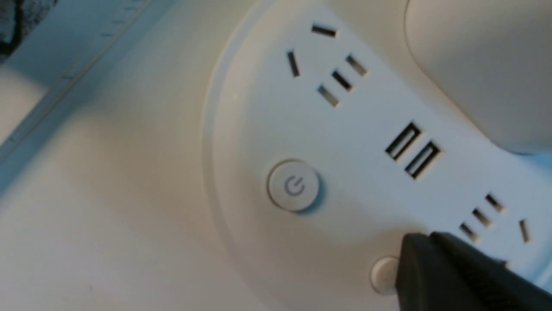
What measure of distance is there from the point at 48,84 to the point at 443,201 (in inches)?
5.12

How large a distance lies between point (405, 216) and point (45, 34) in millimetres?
127

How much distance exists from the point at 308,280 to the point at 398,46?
74 mm

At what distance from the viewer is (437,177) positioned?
0.12 metres

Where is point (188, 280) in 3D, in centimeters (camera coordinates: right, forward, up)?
(-3.1, 14.0, -4.3)

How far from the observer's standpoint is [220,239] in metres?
0.12

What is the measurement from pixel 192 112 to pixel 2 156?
0.06 m

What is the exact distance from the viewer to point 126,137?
0.430ft

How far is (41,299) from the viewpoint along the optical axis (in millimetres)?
133

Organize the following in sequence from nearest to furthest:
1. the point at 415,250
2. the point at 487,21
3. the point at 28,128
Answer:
the point at 487,21 < the point at 415,250 < the point at 28,128

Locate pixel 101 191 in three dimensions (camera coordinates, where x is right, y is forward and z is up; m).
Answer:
(-0.058, 0.132, -0.011)

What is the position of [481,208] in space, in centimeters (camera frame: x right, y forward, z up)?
(6.3, 12.0, -1.5)

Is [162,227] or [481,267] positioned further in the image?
[162,227]

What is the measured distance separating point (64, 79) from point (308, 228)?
0.302ft

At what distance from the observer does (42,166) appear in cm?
12.9

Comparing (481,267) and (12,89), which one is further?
(12,89)

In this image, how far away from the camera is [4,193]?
0.13m

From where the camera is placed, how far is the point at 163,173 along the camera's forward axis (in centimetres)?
13.3

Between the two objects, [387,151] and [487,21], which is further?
[387,151]

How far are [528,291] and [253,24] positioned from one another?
97mm

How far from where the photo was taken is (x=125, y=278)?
137 millimetres

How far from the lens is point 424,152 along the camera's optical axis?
118 mm

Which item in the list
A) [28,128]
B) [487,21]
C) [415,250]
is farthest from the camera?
[28,128]
